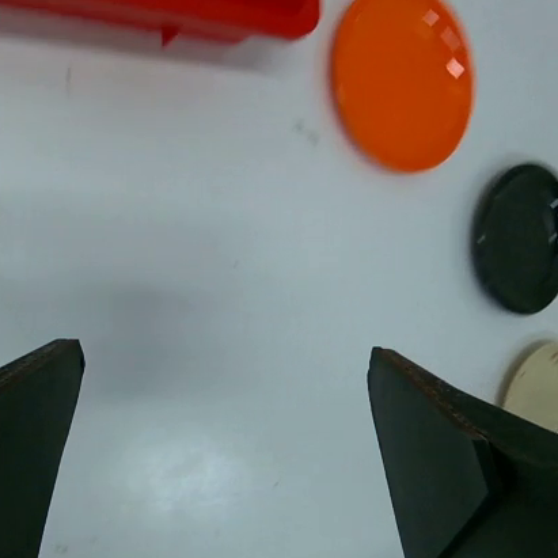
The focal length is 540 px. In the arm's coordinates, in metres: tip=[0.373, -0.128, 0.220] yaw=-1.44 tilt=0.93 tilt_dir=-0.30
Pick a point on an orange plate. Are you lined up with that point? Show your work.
Orange plate: pixel (401, 60)
Spot straight below the gripper: (68, 302)
Gap right in the image: about 0.260 m
Gap up in the image: about 0.191 m
Image right, in the arm's axes = (cos(yaw), sin(yaw)) = (cos(-1.44), sin(-1.44)) = (0.130, -0.991)
Image up, in the arm's axes = (-sin(yaw), cos(yaw)) = (0.991, 0.130)
Move = gap right * image right + gap up * image up = 0.260 * (0.130, -0.991) + 0.191 * (0.991, 0.130) = (0.223, -0.233) m
New position = tip + move = (0.373, -0.128) + (0.223, -0.233) = (0.596, -0.361) m
Distance to move = sqrt(0.223^2 + (-0.233)^2) = 0.323 m
Lined up (within 0.02 m)? 0.323 >= 0.02, so no
